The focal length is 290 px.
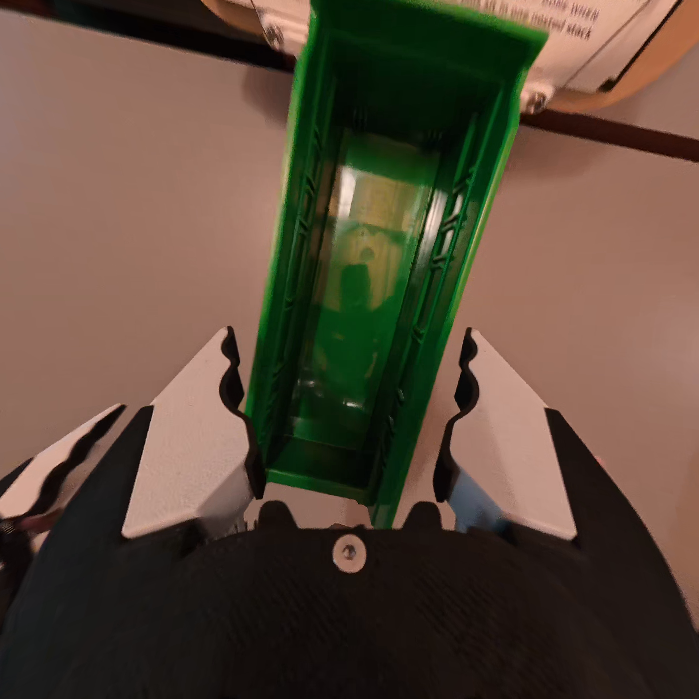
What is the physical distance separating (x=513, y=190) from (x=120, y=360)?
49.3 centimetres

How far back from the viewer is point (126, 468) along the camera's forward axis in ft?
0.219

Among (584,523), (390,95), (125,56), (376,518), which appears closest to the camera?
(584,523)

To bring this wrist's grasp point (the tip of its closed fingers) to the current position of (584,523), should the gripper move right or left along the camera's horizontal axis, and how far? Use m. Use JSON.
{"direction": "right", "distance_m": 0.046}

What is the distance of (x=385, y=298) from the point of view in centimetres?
23.8

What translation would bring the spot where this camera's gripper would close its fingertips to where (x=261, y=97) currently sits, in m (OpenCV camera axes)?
(-0.091, -0.246, 0.150)

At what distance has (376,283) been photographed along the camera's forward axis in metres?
0.235

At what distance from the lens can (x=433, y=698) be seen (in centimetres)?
3.7

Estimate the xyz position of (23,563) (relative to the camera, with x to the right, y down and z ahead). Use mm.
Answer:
(-234, 153, 210)

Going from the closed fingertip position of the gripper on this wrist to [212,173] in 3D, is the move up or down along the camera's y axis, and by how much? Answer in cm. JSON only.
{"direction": "up", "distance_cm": 17.6}

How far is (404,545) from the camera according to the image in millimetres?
51

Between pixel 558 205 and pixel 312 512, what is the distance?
0.470 metres

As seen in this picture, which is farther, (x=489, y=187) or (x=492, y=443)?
(x=489, y=187)

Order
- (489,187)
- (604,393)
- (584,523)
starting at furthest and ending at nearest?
(604,393), (489,187), (584,523)

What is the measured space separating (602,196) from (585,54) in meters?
0.181

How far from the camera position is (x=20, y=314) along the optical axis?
34.5 cm

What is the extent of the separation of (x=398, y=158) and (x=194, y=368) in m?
0.210

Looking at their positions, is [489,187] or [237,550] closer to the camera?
[237,550]

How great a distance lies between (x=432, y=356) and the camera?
0.537ft

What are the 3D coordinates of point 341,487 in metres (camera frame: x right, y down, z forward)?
(-0.007, 0.111, 0.236)

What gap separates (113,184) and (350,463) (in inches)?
15.17

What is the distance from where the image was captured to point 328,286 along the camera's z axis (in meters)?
0.234

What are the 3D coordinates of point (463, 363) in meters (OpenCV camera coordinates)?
(0.048, 0.006, 0.123)

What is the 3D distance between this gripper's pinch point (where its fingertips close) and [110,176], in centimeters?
35.1

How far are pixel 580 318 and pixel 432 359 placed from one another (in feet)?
0.945

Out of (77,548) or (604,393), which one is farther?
(604,393)

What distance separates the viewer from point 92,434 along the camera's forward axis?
9.22 inches
